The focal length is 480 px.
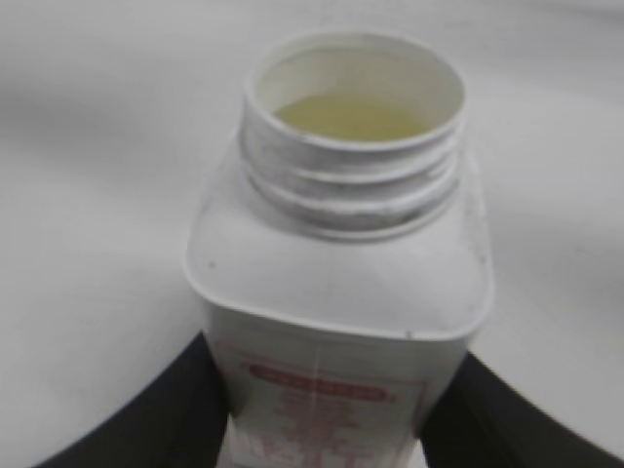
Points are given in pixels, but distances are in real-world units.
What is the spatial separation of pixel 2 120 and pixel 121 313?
0.377 ft

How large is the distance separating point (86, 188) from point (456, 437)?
0.554 feet

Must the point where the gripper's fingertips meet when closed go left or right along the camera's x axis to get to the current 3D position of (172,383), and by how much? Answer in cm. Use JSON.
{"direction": "left", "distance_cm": 2.9}

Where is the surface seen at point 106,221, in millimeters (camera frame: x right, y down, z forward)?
(-81, 1, 187)

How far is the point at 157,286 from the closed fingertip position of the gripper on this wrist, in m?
0.08

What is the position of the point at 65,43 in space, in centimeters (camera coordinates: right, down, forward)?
(-13.1, -9.3, 25.5)

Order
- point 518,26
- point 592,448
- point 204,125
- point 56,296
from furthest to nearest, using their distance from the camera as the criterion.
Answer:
1. point 518,26
2. point 204,125
3. point 56,296
4. point 592,448

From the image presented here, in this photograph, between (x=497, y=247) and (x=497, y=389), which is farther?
(x=497, y=247)

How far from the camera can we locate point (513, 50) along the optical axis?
0.31 m

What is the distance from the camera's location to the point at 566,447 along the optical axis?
0.07 metres

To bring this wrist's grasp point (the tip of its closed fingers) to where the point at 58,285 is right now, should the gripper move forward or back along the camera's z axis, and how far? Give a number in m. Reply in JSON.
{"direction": "forward", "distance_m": 0.047}

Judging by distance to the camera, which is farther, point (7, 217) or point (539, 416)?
point (7, 217)

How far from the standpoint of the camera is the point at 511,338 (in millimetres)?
180

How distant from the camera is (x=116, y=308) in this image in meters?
0.17

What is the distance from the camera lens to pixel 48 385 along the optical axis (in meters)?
0.15

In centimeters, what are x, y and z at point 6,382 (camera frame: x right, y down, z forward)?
(-9.3, 4.9, 14.5)

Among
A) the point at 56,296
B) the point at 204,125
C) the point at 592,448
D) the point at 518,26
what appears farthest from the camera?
the point at 518,26

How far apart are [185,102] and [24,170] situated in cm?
7.9

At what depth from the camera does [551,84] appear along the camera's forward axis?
0.29 m

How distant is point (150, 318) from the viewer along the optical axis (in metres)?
0.17

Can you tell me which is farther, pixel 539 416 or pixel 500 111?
pixel 500 111

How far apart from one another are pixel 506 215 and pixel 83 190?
0.18m

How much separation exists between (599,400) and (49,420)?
0.18 m

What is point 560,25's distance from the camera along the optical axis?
1.120 feet

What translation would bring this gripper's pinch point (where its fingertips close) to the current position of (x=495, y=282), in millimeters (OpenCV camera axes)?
(71, -7, 75)

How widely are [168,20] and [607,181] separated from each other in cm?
25.7

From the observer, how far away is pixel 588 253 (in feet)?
0.70
